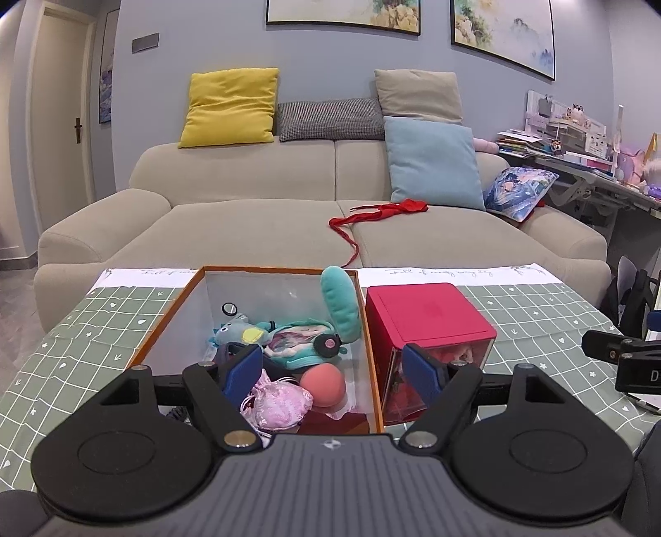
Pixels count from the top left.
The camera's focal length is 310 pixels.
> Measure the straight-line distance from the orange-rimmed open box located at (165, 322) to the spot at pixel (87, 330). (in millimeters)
~282 millimetres
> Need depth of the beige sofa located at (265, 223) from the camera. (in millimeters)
~905 millimetres
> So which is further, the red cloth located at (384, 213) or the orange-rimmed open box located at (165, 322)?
the red cloth
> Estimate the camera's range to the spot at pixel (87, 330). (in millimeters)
~404 millimetres
